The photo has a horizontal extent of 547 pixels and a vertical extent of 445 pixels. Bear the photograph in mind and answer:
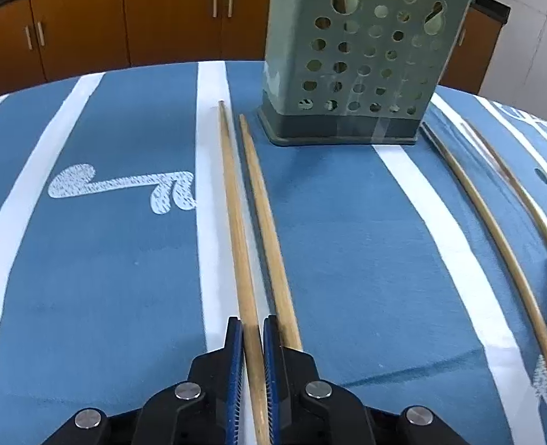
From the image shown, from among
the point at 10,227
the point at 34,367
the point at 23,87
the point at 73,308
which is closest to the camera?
the point at 34,367

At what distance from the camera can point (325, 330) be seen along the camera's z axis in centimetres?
13.3

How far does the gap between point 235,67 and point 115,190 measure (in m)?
0.208

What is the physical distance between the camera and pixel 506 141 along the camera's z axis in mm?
314

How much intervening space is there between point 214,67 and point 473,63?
6.077ft

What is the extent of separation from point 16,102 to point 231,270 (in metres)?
0.317

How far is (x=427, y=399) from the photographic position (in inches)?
4.47

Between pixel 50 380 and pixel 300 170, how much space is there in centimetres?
18.1

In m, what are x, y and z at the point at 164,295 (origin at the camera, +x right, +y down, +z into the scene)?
(-0.048, 0.032, 0.135)

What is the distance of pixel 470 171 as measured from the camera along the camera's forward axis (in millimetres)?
241

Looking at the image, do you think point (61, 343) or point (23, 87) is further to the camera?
point (23, 87)

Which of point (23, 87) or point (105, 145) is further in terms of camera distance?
point (23, 87)

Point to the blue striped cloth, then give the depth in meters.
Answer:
[96, 272], 0.138 meters

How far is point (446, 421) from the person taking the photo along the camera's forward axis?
0.106 m

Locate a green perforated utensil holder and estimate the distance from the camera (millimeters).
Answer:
(365,59), 186 millimeters

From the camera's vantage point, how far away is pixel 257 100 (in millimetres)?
267

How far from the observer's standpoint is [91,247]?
5.78 inches

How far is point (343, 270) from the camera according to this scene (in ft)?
0.512

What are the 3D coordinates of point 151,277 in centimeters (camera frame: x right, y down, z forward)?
(-5.5, 2.5, 14.0)
